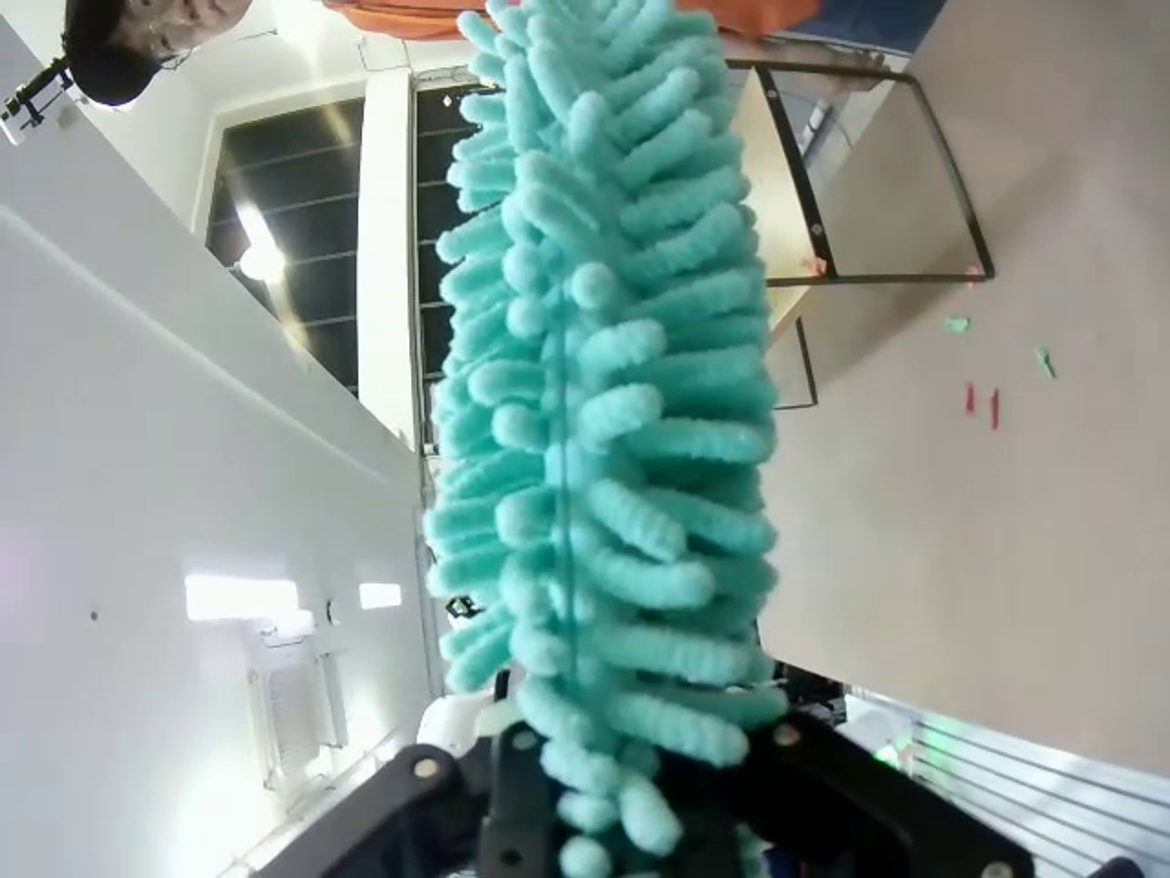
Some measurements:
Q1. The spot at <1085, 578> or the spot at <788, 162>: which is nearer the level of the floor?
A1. The spot at <1085, 578>.

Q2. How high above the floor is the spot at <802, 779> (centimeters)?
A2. Approximately 33.0 cm.

